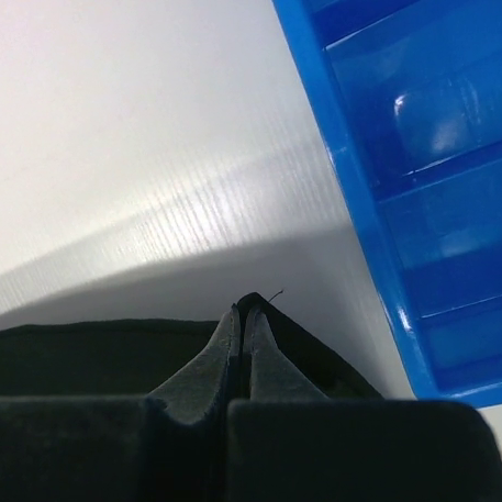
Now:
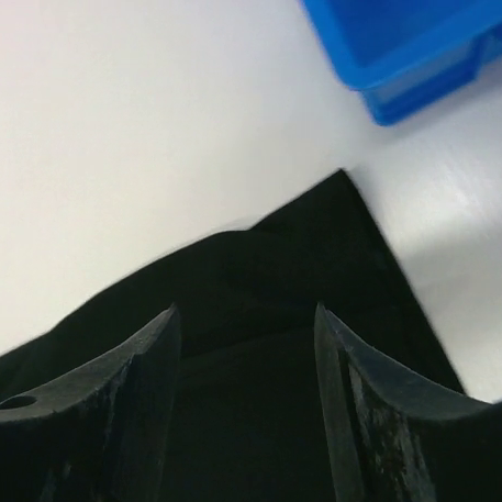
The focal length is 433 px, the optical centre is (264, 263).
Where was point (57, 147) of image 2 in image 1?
[49, 272]
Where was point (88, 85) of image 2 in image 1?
[84, 213]
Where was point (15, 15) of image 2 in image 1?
out of view
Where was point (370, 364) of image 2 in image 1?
on the gripper
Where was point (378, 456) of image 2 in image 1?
on the gripper
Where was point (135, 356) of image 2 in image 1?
on the gripper
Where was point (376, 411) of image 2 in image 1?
on the gripper
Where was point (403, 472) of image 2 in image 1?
on the gripper
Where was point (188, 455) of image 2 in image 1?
out of view
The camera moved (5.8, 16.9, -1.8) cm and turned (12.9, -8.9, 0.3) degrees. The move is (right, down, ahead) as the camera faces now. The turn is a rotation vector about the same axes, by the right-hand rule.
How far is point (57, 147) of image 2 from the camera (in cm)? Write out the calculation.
In image 1: (49, 272)
Lens distortion: small
With the camera's turn undone = (49, 272) rotated by (-12.9, 8.9, -0.3) degrees = (123, 369)
Parallax in y = 369 − 147 = 222 px
Pixels from centre = 369 − 263 = 106 px
Depth = (focal length × move down − pixels from centre × move ahead) / parallax = (433 × 16.9 − 106 × (-1.8)) / 222 = (7317.7 − (-190.8)) / 222 = 7508.5 / 222 = 33.8 cm
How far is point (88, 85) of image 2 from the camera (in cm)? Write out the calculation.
In image 1: (84, 213)
Lens distortion: small
With the camera's turn undone = (84, 213) rotated by (-12.9, 8.9, -0.3) degrees = (159, 312)
Parallax in y = 312 − 85 = 227 px
Pixels from centre = 312 − 263 = 49 px
Depth = (focal length × move down − pixels from centre × move ahead) / parallax = (433 × 16.9 − 49 × (-1.8)) / 227 = (7317.7 − (-88.2)) / 227 = 7405.9 / 227 = 32.6 cm
